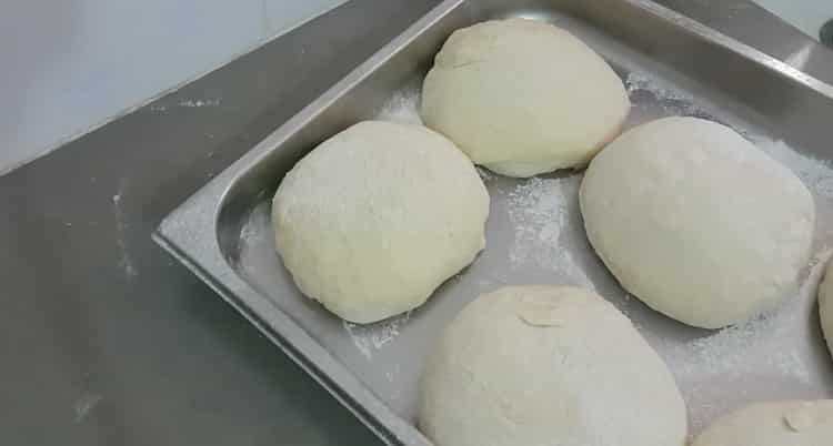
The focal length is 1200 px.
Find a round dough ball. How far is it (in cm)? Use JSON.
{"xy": [698, 220], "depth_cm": 73.1}
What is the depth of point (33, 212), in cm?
77.9
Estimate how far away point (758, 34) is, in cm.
89.8
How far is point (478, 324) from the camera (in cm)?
69.3
